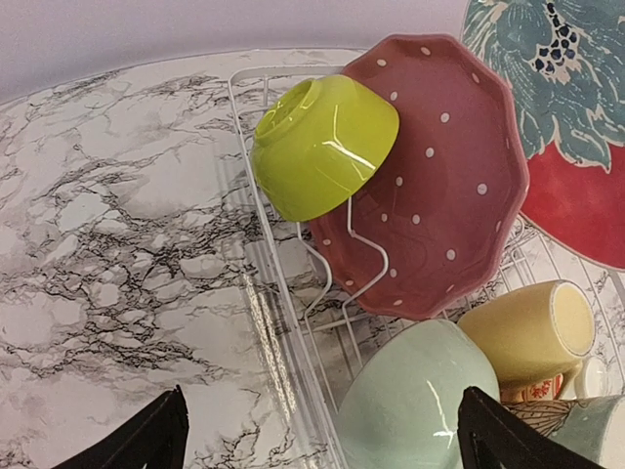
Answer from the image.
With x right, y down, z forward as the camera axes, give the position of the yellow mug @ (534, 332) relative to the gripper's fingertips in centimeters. (14.1, 0.7, 8.7)
